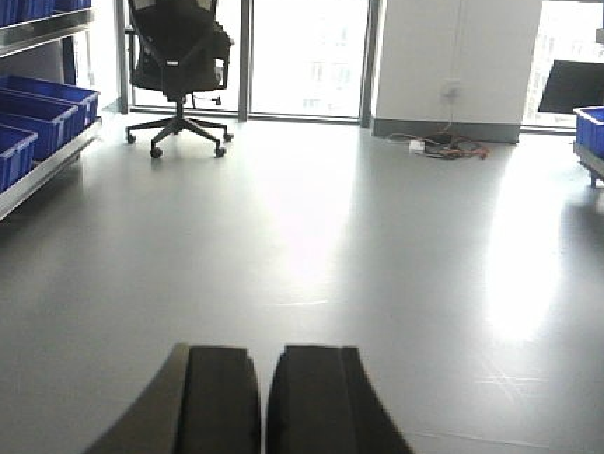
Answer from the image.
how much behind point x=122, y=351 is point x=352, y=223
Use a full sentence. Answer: The additional distance from the camera to point x=352, y=223, beyond point x=122, y=351, is 1.1 m.
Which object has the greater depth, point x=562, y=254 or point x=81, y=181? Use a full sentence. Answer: Seen from the camera, of point x=562, y=254 and point x=81, y=181 the further one is point x=81, y=181.
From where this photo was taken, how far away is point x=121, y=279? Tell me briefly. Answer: The camera depth at point x=121, y=279 is 2.3 m.
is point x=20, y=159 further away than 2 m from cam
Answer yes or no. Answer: Yes
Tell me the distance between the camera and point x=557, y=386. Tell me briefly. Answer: From the lens, point x=557, y=386 is about 1.9 m away.
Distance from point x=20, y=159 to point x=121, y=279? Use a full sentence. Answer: Measured in 3D, the distance from point x=121, y=279 to point x=20, y=159 is 0.6 m.
